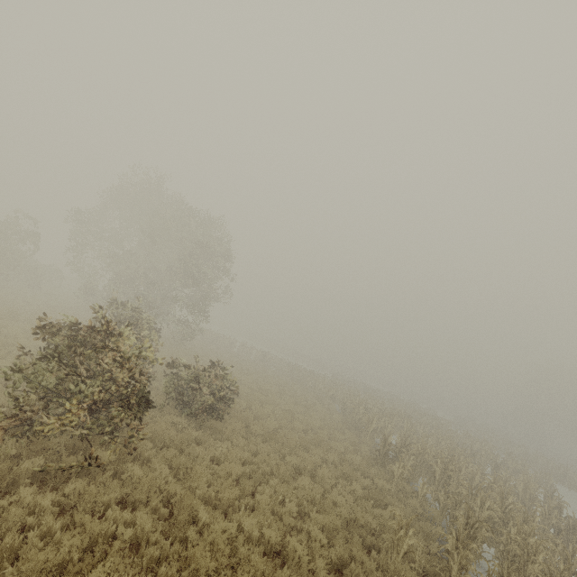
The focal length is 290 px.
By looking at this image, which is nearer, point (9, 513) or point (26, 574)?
point (26, 574)

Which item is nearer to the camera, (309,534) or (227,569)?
(227,569)

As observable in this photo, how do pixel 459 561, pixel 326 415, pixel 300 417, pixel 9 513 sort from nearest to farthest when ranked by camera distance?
1. pixel 9 513
2. pixel 459 561
3. pixel 300 417
4. pixel 326 415

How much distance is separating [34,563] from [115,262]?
26184 mm

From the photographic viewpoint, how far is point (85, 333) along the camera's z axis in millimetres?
7211

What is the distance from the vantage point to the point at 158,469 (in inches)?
293

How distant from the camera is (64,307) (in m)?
23.4

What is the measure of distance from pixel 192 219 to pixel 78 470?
21.3 metres

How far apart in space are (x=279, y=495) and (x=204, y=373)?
5.15 metres

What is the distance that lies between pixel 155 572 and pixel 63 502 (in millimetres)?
2290

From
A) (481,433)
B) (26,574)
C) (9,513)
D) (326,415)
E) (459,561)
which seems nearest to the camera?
(26,574)

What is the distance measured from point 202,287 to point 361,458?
17039mm

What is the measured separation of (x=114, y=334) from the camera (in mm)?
7152

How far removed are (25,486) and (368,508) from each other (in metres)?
9.04

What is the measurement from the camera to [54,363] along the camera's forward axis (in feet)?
21.2

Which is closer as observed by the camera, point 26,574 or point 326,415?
point 26,574

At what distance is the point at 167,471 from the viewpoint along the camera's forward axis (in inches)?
288

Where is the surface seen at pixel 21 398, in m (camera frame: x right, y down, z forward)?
(-5.34, 2.19, 5.76)

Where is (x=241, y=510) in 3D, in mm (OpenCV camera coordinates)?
(-1244, 5841, 7582)

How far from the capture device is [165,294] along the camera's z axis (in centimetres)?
2602

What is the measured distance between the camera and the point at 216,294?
2870 cm
